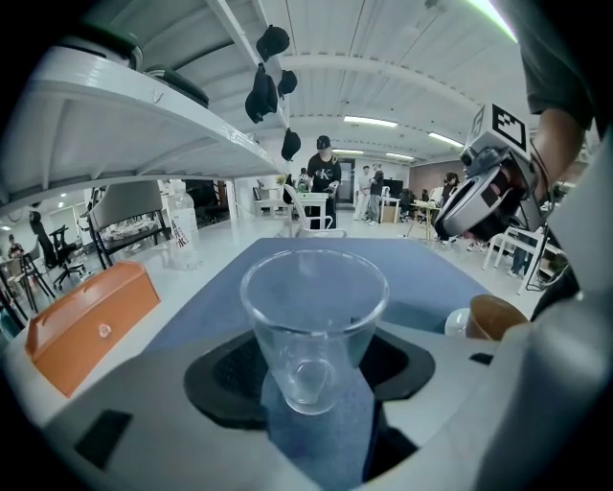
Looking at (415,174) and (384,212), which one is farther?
(415,174)

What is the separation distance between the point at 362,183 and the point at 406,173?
270.7 centimetres

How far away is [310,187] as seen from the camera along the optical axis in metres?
1.772

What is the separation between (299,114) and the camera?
2804mm

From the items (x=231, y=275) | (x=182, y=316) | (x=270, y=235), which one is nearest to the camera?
(x=182, y=316)

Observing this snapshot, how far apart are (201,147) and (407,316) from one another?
2.188 ft

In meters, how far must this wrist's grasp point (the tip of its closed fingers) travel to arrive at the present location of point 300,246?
0.352

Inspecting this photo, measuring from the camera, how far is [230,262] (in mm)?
358

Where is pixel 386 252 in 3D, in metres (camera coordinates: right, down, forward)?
(0.234, 0.014, 0.407)

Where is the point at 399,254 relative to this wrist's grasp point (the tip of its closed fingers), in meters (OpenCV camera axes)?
(0.266, -0.034, 0.284)

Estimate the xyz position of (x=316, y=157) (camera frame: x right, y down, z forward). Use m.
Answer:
(0.092, -1.152, 1.656)

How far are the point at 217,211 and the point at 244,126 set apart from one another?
102.9 centimetres

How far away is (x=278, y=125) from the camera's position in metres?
0.981

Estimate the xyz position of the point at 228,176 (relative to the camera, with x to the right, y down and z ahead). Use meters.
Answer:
(-0.742, -0.654, 1.142)

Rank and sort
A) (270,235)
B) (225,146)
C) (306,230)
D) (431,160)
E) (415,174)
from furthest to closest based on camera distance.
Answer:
(415,174)
(431,160)
(306,230)
(270,235)
(225,146)

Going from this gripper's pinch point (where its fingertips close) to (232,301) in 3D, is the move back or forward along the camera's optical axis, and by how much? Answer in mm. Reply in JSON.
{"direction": "forward", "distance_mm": 113}

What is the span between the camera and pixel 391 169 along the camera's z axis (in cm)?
457.1

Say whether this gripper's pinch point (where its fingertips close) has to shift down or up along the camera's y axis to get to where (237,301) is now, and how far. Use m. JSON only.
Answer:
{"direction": "down", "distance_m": 0.039}

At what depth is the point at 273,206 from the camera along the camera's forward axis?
1590 mm

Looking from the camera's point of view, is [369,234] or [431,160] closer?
[369,234]

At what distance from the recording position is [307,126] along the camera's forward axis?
3.332 metres

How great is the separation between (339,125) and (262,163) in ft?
13.261

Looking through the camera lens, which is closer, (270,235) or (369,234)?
(270,235)

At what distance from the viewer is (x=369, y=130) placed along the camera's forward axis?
331.5 cm

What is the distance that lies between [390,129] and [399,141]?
806 mm

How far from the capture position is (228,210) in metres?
1.669

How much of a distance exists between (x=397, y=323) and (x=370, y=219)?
409.9cm
